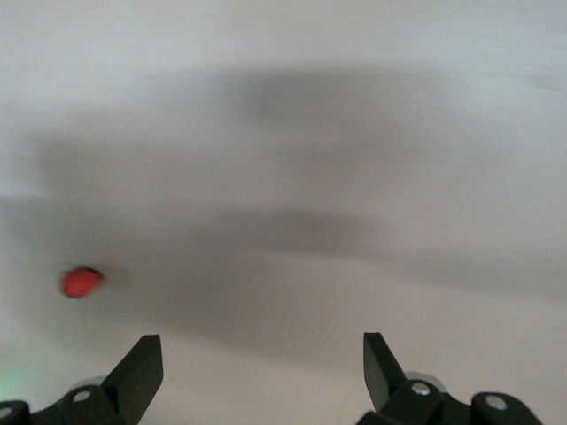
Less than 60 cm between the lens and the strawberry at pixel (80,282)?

Yes

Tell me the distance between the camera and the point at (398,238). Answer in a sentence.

The distance between the lens and the point at (398,238) is 24.4 cm.

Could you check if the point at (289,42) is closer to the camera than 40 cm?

Yes

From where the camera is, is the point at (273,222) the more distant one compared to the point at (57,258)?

No

